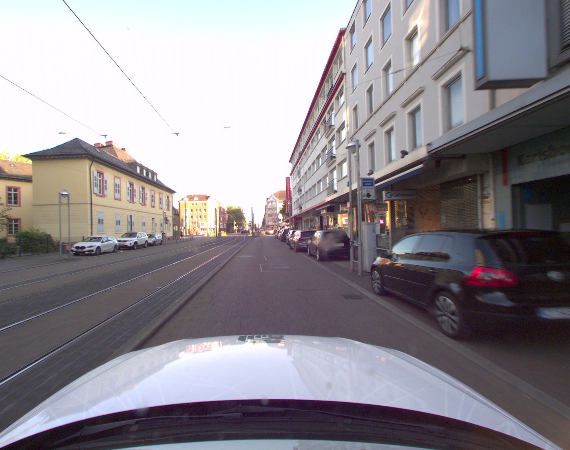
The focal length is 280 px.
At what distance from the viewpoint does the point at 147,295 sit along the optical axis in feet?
20.1

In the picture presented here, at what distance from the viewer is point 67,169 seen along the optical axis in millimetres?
24797

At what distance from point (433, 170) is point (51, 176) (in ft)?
101

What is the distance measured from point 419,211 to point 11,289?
641 inches

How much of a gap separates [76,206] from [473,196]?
29.9m

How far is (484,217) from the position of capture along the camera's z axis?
29.4 feet

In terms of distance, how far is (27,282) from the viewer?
801 centimetres

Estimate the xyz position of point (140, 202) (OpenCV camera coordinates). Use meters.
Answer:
(-19.76, -2.98, 36.39)

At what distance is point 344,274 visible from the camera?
951 centimetres

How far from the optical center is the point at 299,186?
160 feet

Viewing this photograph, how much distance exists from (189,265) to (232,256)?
425 cm

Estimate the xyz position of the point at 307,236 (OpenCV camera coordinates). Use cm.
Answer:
(130, 77, 1834)

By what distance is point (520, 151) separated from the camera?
770 cm

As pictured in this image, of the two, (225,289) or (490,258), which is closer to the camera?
(490,258)

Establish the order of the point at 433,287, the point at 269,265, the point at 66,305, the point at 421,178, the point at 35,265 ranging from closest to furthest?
1. the point at 433,287
2. the point at 66,305
3. the point at 421,178
4. the point at 269,265
5. the point at 35,265

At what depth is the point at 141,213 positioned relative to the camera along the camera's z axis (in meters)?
36.8

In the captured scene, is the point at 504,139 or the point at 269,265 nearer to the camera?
the point at 504,139

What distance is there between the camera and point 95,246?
19.7 meters

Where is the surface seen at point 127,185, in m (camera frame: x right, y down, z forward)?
(-19.54, -4.81, 33.08)

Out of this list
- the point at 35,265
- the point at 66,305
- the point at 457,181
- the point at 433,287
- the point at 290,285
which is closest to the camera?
the point at 433,287

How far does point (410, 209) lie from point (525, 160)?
7.34 m

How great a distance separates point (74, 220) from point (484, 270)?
3066cm

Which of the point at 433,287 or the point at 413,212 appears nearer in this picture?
the point at 433,287
